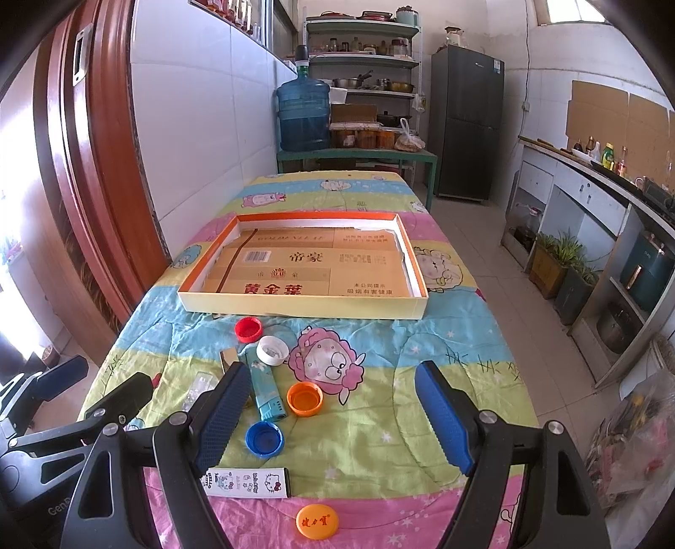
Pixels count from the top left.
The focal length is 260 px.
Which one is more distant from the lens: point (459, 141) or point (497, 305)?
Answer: Point (459, 141)
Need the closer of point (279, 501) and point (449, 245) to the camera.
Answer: Point (279, 501)
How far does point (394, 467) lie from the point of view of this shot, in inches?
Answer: Around 6.6 in
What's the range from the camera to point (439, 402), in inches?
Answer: Around 3.4 in
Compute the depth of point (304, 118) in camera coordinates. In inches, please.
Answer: Around 42.0 in
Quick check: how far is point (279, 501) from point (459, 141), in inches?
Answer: Around 97.1 in
